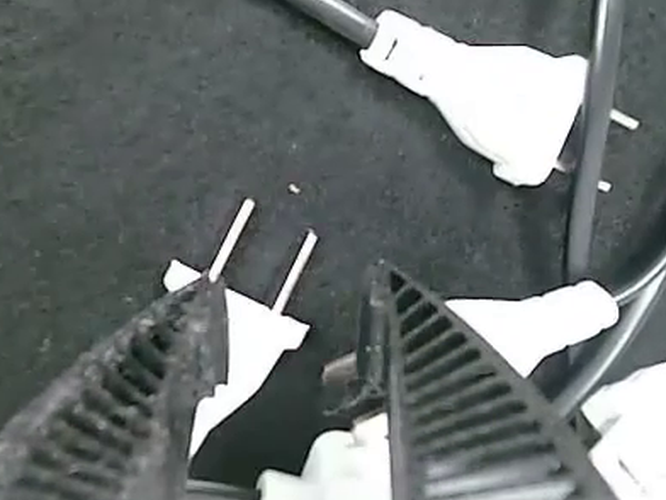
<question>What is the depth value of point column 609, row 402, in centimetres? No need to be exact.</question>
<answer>15 centimetres from the camera.</answer>
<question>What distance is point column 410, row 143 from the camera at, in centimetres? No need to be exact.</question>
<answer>It's roughly 14 centimetres from the lens.</answer>
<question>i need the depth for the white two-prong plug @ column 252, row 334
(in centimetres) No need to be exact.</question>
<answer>Around 13 centimetres.</answer>
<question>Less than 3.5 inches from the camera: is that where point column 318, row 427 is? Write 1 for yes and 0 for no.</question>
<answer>0</answer>
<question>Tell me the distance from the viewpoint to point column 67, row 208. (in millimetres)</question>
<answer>Approximately 120 millimetres.</answer>
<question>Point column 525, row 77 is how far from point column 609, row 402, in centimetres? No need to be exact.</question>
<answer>About 7 centimetres, straight-line.</answer>
